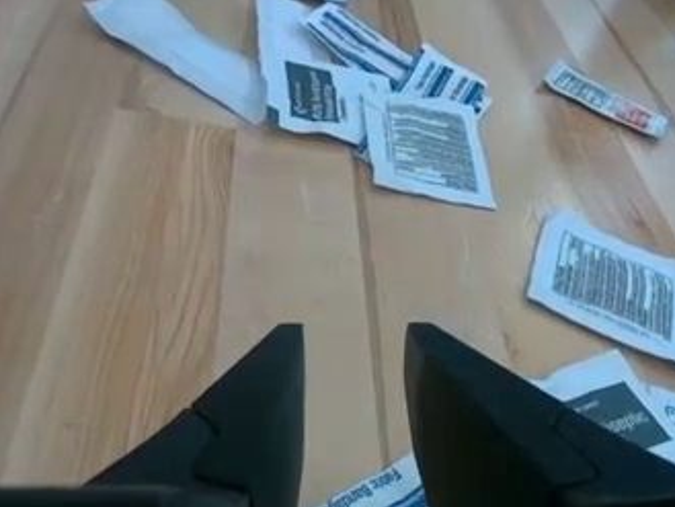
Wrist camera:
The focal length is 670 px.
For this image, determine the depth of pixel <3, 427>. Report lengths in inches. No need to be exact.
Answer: 6
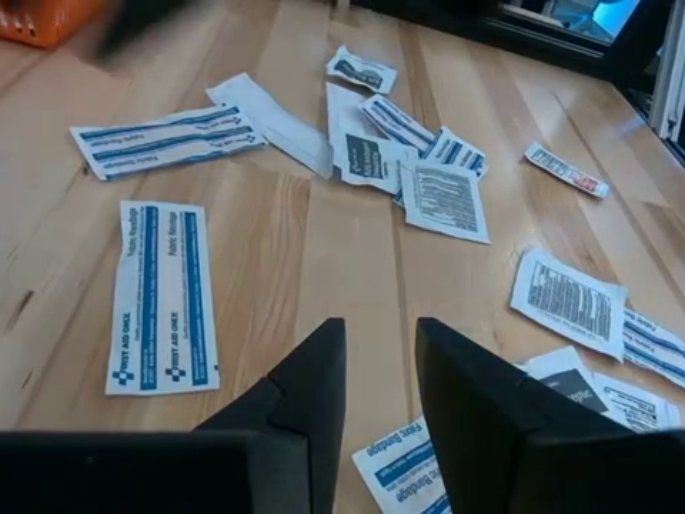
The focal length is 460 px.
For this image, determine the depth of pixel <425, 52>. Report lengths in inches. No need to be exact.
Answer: 16
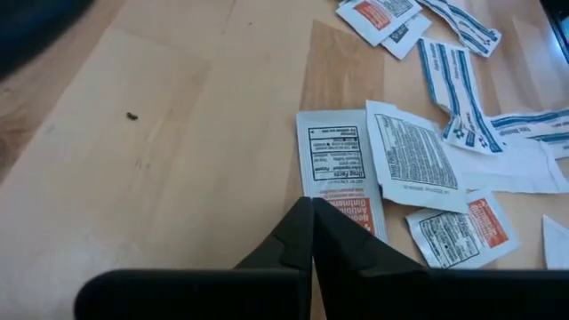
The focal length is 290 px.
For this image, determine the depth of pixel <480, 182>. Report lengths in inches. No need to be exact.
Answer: 6
